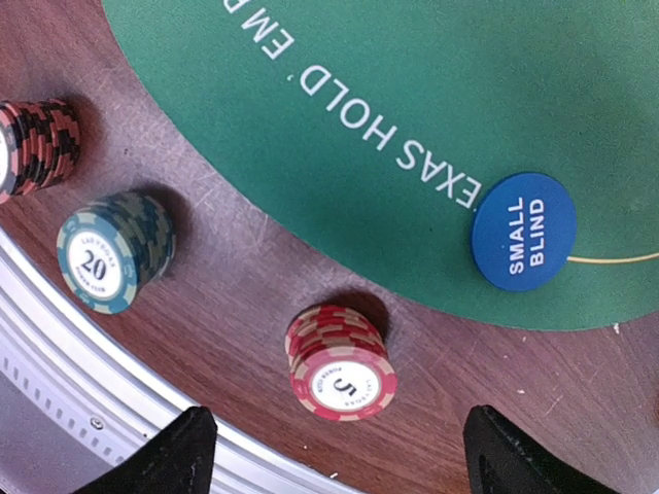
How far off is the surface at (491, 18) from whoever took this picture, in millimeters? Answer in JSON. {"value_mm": 99}
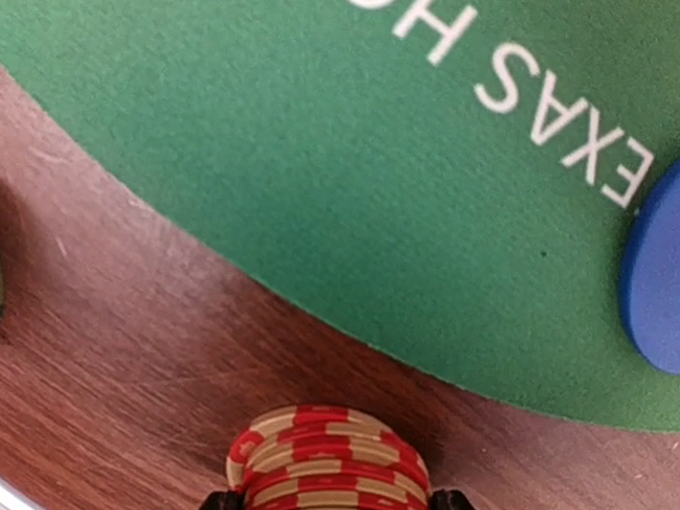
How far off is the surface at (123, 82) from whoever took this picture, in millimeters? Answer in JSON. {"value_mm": 64}
